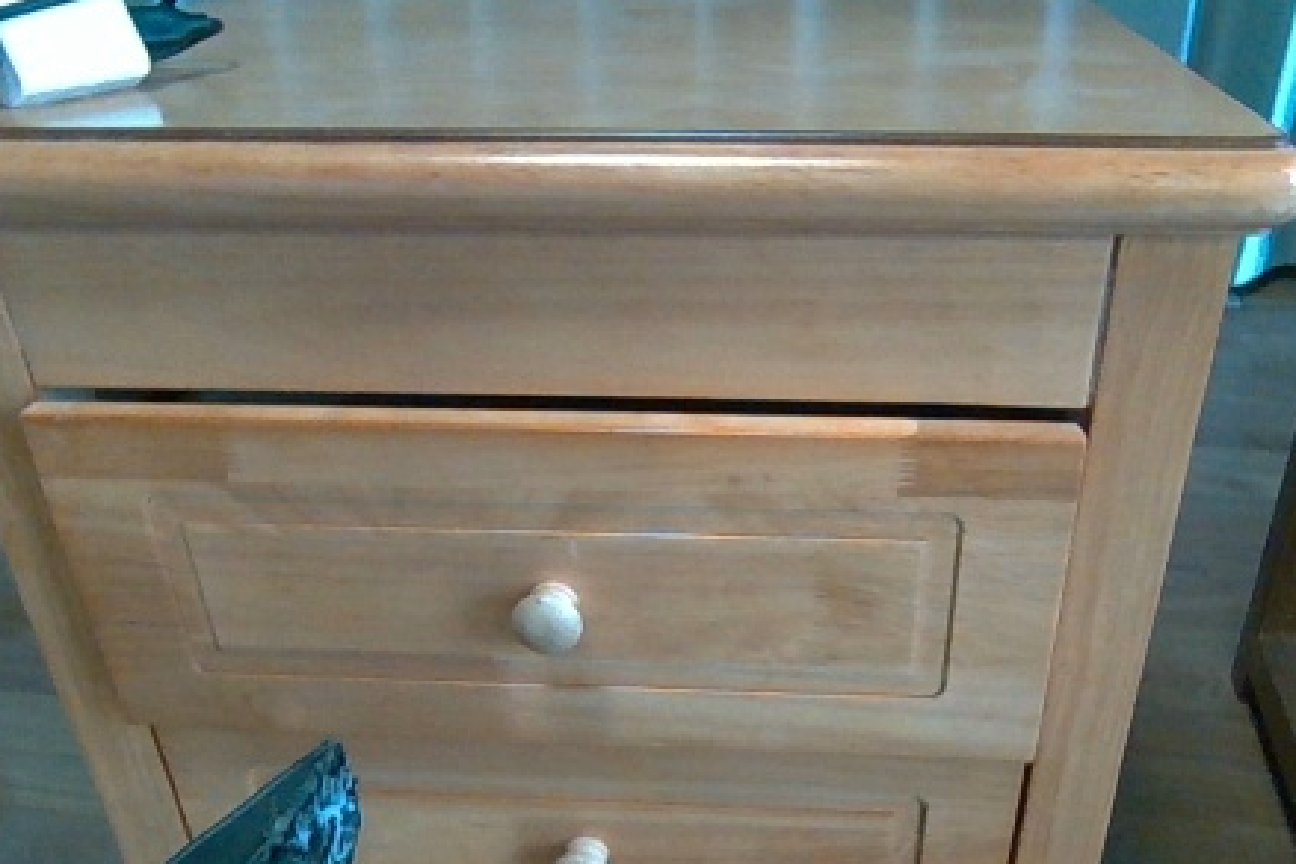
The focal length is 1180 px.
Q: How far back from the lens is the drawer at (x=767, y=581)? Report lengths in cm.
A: 44.0
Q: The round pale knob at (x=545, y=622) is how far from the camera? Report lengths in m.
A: 0.443
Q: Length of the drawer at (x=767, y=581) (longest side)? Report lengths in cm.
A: 37.9
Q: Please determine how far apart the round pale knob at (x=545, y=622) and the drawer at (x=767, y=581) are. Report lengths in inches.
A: 3.3
